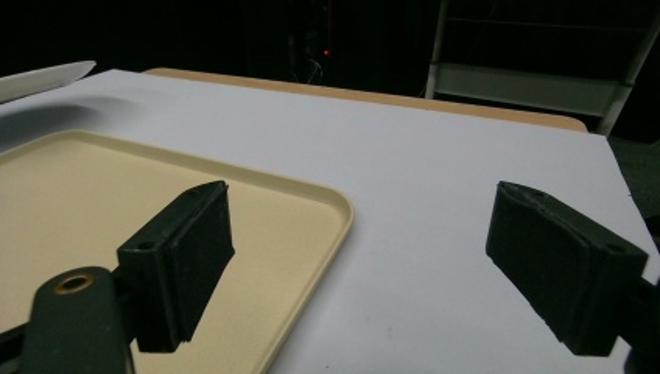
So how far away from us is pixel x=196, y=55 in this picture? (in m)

1.378 m.

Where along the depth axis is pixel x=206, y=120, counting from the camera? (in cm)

43.1 cm.

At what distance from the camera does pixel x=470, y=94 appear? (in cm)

159.1 cm.

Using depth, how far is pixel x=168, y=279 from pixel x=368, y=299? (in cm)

16.1 cm.

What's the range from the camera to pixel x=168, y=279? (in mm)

66 mm.

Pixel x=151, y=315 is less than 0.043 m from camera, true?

No.

